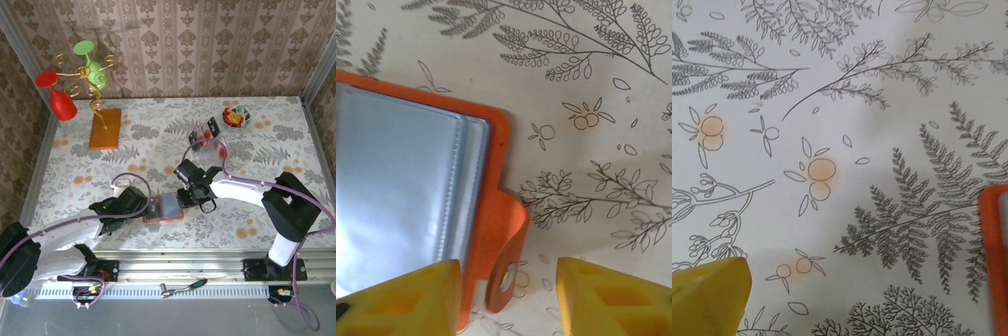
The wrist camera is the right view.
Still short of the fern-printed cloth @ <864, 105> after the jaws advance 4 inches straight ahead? no
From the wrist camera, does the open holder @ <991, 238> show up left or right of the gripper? right
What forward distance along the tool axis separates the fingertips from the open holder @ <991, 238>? 2.7 centimeters
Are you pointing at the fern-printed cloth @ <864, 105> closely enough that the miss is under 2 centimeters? no
